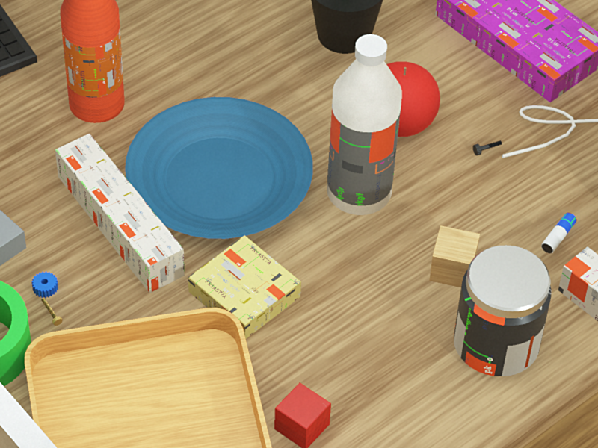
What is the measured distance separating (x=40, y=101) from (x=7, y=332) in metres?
0.346

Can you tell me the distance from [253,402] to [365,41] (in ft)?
1.186

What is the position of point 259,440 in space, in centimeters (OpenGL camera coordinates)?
(-3.8, -20.3, -175.3)

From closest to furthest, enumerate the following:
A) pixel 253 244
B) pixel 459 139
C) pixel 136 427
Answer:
1. pixel 136 427
2. pixel 253 244
3. pixel 459 139

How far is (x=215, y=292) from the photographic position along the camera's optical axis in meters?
1.833

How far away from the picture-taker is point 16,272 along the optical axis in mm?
1873

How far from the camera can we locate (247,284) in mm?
1840

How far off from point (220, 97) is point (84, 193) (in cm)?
19.8

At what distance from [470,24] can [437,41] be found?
0.142ft

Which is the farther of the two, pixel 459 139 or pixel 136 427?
pixel 459 139

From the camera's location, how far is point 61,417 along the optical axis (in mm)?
1763

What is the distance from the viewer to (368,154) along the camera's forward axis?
1.859m

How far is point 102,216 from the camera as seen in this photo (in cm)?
188.2

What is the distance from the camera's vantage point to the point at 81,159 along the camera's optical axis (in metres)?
1.911

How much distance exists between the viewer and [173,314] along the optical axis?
5.926ft

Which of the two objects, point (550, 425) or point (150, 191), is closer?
point (550, 425)

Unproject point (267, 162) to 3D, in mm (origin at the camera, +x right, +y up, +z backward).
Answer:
(-33, 65, -1970)
